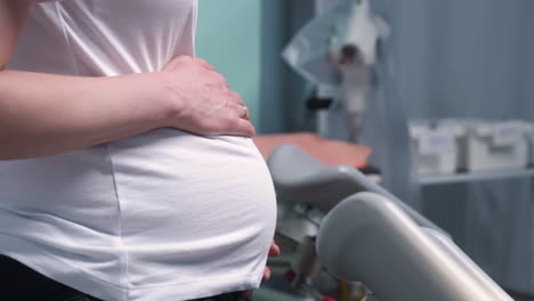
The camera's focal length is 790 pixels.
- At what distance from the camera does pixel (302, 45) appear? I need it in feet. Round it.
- 9 feet.
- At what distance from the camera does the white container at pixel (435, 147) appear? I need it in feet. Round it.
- 8 feet.
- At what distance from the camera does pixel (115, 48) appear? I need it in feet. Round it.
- 3 feet.
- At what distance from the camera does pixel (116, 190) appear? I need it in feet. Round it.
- 3 feet.
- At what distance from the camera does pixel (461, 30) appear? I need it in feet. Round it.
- 10 feet.
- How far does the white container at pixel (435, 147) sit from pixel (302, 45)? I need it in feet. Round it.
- 2 feet.
